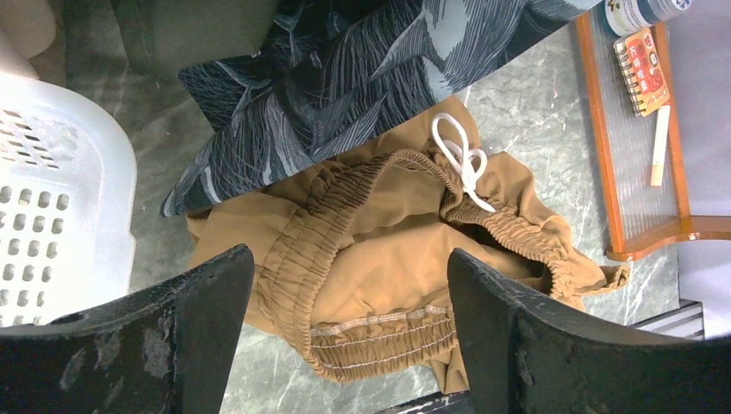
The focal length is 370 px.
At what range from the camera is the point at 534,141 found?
44.2 centimetres

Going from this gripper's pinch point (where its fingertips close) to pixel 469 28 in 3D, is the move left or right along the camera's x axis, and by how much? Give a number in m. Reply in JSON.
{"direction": "right", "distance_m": 0.038}

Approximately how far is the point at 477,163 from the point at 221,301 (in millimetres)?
303

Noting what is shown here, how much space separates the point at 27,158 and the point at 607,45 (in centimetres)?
60.9

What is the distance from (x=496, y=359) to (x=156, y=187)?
0.26m

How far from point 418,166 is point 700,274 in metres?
0.61

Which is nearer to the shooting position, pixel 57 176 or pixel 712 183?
pixel 57 176

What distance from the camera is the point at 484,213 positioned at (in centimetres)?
32.3

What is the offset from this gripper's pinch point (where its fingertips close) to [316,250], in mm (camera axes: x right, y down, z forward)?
(-24, 8, 84)

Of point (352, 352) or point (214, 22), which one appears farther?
point (352, 352)

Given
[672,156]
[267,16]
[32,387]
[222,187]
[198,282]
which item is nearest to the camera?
[32,387]

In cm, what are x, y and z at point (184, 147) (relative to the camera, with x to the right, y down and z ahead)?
(-13.6, -4.6, 27.9)

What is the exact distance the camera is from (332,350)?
0.960 feet

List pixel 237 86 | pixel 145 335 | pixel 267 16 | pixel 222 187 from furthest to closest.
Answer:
pixel 237 86
pixel 267 16
pixel 222 187
pixel 145 335

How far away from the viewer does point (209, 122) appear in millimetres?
286

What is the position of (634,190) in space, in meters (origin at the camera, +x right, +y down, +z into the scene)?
(0.373, -0.027, 0.509)

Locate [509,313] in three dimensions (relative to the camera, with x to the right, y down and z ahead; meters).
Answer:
(0.033, 0.024, 0.085)

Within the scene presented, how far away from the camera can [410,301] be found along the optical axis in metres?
0.33

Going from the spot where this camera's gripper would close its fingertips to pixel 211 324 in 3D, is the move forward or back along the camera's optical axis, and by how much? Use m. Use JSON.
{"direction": "back", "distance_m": 0.040}

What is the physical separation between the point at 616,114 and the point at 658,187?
0.13 metres

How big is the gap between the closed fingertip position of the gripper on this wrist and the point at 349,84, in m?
0.07

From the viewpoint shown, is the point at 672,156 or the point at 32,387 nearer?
the point at 32,387

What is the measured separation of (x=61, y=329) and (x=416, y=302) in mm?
292

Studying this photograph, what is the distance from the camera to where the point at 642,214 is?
1.696 feet

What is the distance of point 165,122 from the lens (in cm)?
27.4

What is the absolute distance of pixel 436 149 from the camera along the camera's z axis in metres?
0.33

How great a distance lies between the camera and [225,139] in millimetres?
225
